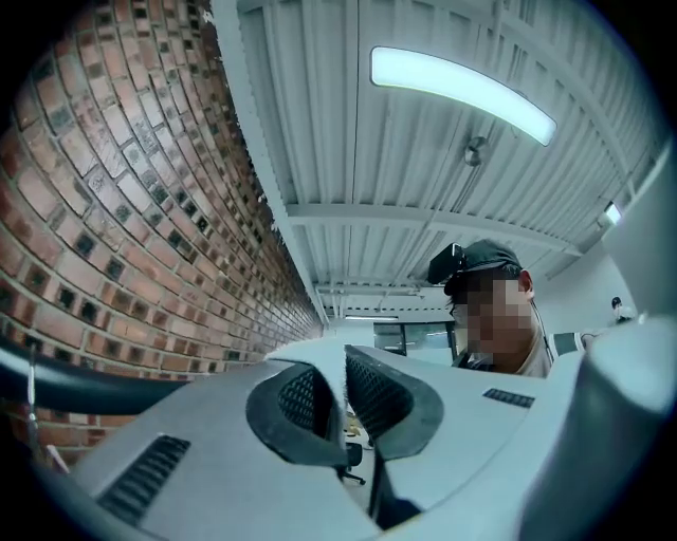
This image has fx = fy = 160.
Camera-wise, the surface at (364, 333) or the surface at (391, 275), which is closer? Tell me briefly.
The surface at (391, 275), by the look of it.
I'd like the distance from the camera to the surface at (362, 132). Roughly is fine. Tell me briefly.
Close to 0.9 metres.
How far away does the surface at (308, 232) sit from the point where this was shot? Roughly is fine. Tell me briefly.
Estimated at 1.9 metres.
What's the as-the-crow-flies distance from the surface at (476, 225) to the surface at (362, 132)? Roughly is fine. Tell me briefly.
Around 1.5 metres, point to point.
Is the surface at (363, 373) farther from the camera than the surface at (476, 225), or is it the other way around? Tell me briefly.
I think the surface at (476, 225).
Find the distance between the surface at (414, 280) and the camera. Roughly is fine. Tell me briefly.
The depth is 2.7 metres.
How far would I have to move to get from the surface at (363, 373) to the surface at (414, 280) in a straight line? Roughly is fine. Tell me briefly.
2.9 metres
